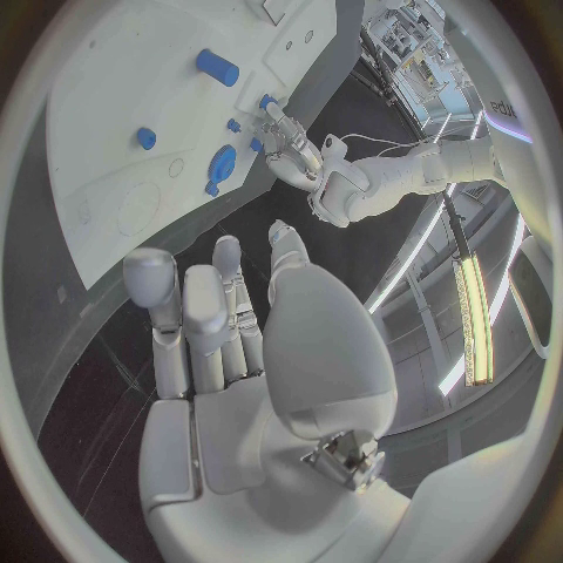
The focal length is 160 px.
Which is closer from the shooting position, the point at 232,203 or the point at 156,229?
the point at 156,229

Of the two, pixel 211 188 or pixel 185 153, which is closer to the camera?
pixel 185 153

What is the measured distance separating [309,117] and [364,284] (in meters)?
1.044

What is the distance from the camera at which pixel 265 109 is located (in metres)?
0.190

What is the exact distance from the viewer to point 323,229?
1.021 meters

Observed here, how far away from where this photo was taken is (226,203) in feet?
1.315

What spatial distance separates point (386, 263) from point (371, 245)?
0.203 metres

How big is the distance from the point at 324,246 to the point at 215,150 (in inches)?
37.78

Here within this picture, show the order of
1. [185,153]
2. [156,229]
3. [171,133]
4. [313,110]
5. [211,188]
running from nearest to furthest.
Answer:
[171,133] < [185,153] < [156,229] < [211,188] < [313,110]

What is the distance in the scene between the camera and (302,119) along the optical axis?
1.341ft

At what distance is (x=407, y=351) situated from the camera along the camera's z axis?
188.3cm

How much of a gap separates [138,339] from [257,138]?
731 mm

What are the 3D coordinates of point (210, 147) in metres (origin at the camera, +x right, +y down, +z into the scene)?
(-0.097, -0.158, 0.187)

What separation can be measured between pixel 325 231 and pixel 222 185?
0.860 m

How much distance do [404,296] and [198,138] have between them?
2950 millimetres

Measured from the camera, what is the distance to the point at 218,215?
1.312 ft

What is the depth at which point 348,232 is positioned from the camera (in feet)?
3.357

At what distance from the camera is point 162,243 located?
9.34 inches

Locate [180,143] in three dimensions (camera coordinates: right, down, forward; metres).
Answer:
(-0.106, -0.121, 0.128)

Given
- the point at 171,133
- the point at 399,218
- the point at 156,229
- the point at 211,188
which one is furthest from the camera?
the point at 399,218

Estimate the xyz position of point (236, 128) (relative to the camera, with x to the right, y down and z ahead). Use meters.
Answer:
(-0.059, -0.181, 0.187)

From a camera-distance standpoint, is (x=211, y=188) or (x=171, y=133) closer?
(x=171, y=133)

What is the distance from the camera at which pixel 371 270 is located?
1114mm
